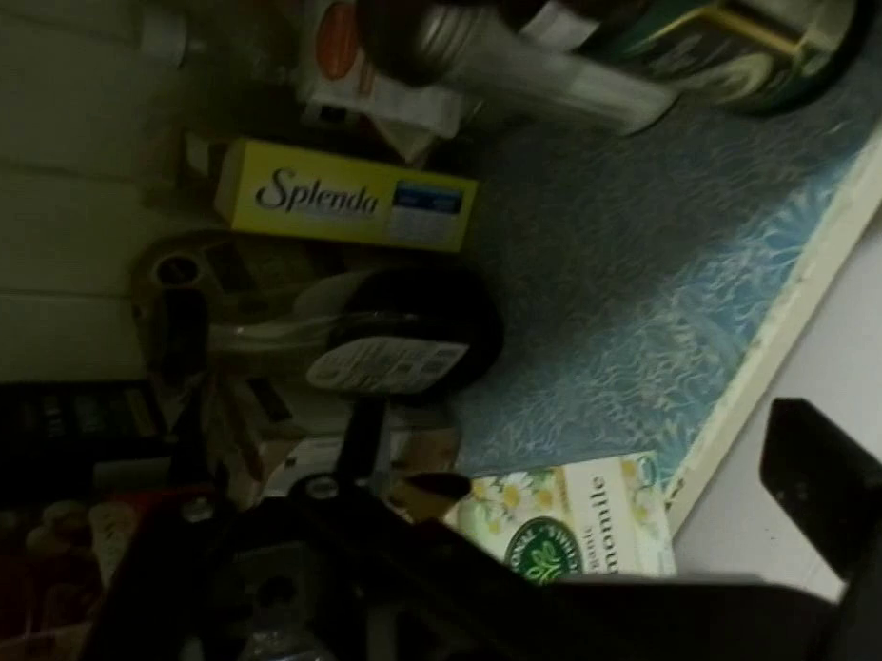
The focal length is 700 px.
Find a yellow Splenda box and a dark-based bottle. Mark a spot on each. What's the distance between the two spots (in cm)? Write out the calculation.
Yellow Splenda box: pixel (344, 200), depth ≈ 38.4 cm
Dark-based bottle: pixel (416, 333), depth ≈ 37.1 cm
Gap across the image ≈ 8.4 cm
Depth gap = 38.4 - 37.1 = 1.3 cm
Total distance = √(gap across the image² + depth gap²) = √(8.4² + 1.3²) = 8.5 cm
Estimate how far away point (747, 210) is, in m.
0.288
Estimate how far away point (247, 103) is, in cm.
39.7
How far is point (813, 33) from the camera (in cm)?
23.0
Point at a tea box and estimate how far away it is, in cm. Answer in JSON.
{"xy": [569, 514], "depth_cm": 28.3}
